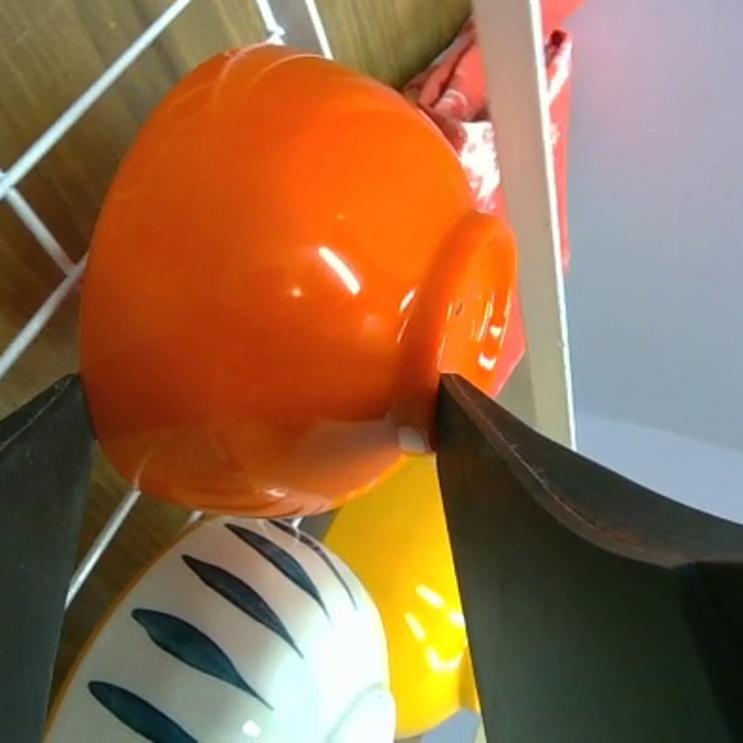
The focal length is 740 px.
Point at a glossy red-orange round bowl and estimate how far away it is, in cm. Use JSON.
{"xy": [295, 263], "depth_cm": 12.6}
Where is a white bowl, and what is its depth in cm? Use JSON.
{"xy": [247, 638], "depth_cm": 16.6}
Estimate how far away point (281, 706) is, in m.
0.16
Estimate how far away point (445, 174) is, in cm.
14.9
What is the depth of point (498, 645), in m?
0.10
